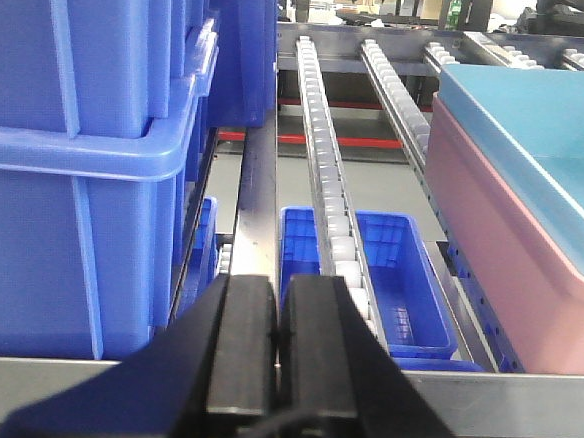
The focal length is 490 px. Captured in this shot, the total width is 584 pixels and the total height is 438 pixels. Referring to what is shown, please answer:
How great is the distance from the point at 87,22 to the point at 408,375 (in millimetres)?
276

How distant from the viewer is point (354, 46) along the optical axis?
104.7 cm

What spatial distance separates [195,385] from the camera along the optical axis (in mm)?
72

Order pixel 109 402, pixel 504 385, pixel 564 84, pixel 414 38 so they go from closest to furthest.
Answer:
pixel 109 402 < pixel 504 385 < pixel 564 84 < pixel 414 38

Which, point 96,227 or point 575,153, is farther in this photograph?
point 575,153

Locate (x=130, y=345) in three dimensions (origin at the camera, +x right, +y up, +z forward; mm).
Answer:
(-105, -82, 320)

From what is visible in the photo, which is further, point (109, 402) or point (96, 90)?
point (96, 90)

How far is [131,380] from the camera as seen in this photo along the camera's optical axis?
2.82 inches

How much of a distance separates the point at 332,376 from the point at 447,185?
0.459 meters

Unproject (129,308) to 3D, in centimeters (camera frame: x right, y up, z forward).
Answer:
(-10.0, -5.5, 30.2)

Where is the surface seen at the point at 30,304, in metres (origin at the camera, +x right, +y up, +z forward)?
(-0.156, -0.051, 0.292)

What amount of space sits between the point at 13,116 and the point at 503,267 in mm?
344

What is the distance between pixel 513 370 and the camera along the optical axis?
1.233 feet

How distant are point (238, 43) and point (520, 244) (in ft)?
1.207

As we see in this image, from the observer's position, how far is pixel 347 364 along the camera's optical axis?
0.275ft

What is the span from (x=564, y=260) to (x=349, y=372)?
0.262 m

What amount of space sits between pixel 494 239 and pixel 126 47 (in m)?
0.310

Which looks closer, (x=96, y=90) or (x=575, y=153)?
(x=96, y=90)

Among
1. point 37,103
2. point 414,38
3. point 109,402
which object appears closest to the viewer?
point 109,402

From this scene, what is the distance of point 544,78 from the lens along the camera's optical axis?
51.6 centimetres

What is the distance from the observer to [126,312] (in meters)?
0.303

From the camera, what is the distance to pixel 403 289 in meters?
1.322

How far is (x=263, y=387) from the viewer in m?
0.082
